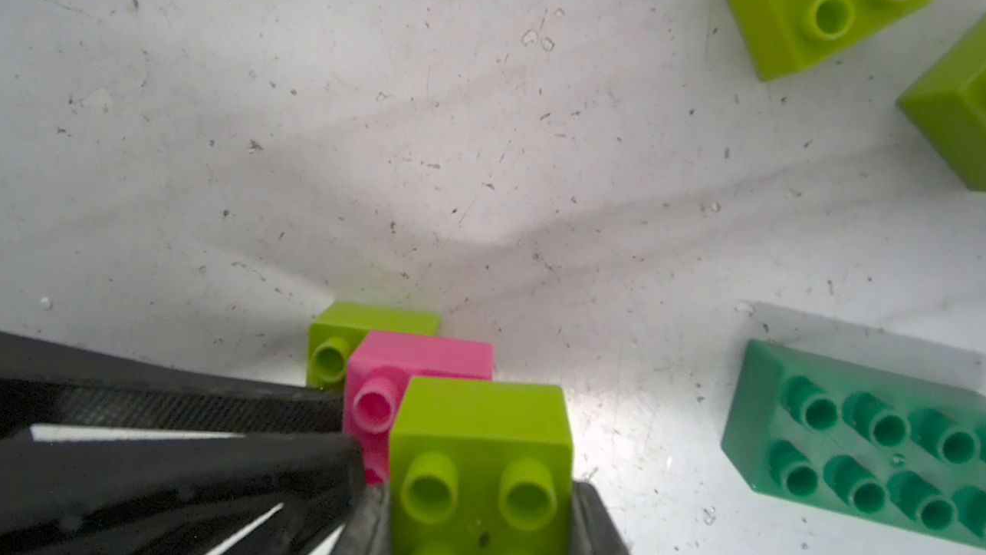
Calculate the tool-frame translation, excluding approach, that aligns the gripper with the pink brick at [417, 365].
Answer: 0.016 metres to the left, 0.011 metres up.
Calculate the tool-frame translation, excluding approach, that aligns the gripper with the lime brick at [482, 477].
Answer: 0.001 metres to the left, 0.012 metres up.
In 3D, how far are the fingertips from the dark green rectangle at [881, 444]?
Answer: 0.095 metres.
how far away is the lime brick at [482, 477] from the camera in this shot
Answer: 0.087 metres.
How far forward of the tool tip is the pink brick at [417, 365], along the tool axis?
Answer: 0.025 metres.
